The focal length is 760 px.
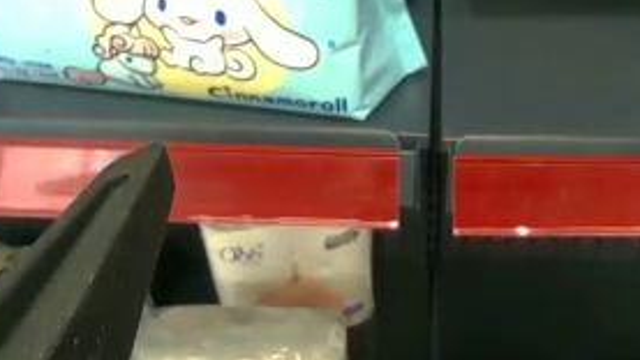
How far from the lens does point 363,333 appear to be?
76.1 centimetres

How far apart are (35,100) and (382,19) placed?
0.591 feet

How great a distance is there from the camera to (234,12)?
34.4 centimetres

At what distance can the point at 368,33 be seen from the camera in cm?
35.4

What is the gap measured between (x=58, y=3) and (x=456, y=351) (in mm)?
517

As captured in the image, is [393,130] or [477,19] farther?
[477,19]

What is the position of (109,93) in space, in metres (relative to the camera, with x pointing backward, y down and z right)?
(-0.404, -0.044, -0.106)

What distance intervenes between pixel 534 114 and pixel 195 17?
168 mm

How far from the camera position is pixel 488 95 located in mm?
386

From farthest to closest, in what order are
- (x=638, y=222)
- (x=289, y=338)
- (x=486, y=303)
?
(x=486, y=303) → (x=289, y=338) → (x=638, y=222)

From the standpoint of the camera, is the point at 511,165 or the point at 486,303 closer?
the point at 511,165

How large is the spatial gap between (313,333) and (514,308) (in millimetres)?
281

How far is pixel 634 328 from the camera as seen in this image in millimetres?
744

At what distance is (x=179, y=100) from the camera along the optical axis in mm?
395

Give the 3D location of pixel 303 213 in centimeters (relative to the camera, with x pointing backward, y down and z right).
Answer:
(-37.1, 1.6, -0.7)

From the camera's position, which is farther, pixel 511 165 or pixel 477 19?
pixel 477 19

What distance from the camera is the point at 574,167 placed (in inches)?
13.79

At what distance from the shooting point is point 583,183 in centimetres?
35.2

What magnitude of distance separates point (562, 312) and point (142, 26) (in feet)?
1.838

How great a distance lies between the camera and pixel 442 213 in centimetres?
37.8

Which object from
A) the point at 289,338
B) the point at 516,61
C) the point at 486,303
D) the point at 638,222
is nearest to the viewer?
the point at 638,222

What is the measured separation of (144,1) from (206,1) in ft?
0.100

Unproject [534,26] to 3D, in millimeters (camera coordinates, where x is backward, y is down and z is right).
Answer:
(-437, -90, 126)
